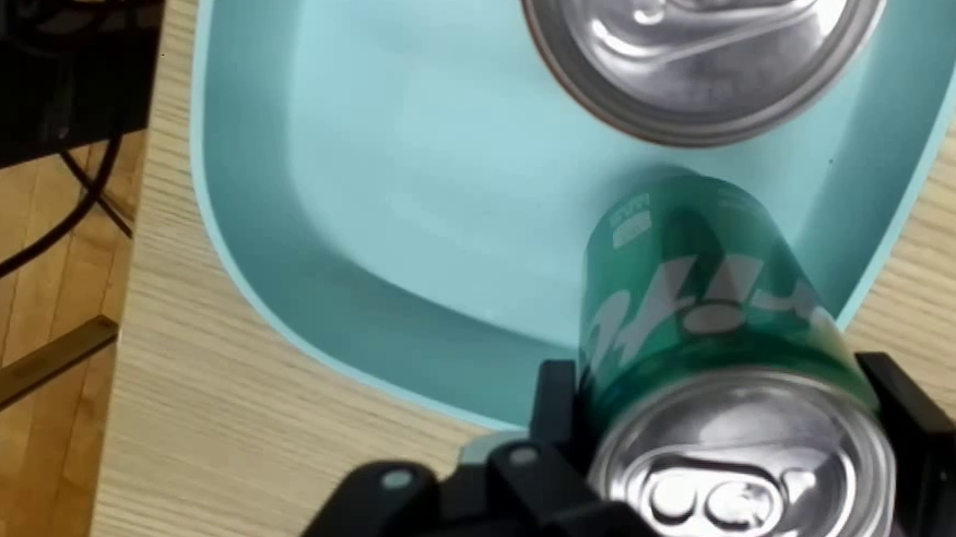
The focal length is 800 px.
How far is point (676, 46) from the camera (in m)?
0.121
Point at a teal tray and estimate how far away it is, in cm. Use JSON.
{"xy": [412, 175], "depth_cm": 24.0}
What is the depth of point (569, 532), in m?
0.094
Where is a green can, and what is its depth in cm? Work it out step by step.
Position in the image: (728, 398)
Edges: (581, 393), (855, 365)
Span in the image = sqrt((855 - 581)**2 + (393 - 365)**2) = 275 px
Actual span ~ 4.9 cm
Depth = focal length * actual span / span in the image = 800 * 4.9 / 275 = 14.3 cm
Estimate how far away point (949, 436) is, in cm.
12.6
